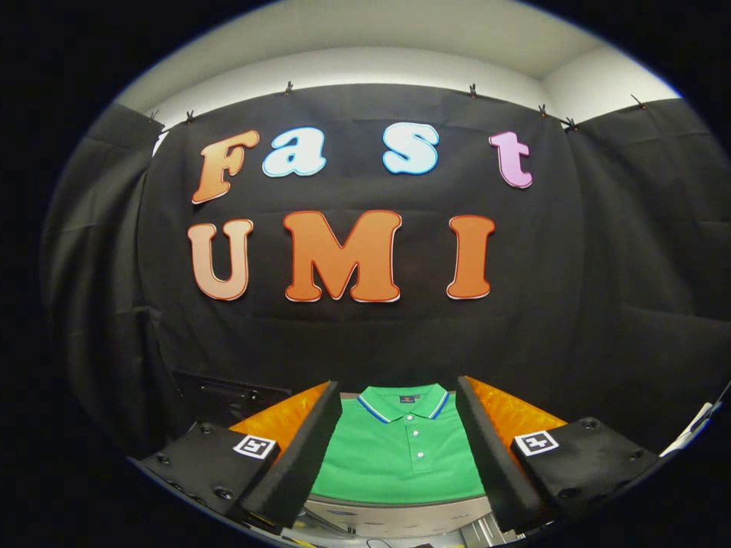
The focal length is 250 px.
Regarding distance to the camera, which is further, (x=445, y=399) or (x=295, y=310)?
(x=295, y=310)

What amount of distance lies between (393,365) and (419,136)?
0.97 m

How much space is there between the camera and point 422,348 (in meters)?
0.80

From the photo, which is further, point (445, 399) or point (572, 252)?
point (572, 252)

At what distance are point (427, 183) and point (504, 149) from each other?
0.43 meters

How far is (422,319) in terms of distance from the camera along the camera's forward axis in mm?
795

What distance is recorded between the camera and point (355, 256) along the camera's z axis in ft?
2.56

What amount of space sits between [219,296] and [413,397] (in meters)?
0.79

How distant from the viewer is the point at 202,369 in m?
0.85

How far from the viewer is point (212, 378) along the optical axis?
468mm

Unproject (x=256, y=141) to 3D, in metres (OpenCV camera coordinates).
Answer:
(-0.458, -0.601, 0.766)

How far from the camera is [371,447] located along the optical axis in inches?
10.95

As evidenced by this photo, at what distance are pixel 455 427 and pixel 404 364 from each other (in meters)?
0.51

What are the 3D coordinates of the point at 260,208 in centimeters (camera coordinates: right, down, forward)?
(-37.8, -26.3, 78.0)

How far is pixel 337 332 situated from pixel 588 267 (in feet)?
3.66

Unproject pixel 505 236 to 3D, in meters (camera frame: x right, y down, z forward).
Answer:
(0.500, -0.161, 0.776)

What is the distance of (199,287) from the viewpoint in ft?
2.68

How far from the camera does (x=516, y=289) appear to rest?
78.4 centimetres

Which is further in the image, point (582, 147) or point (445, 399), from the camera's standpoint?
point (582, 147)

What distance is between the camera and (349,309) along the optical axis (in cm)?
79.7

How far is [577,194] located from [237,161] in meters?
1.51
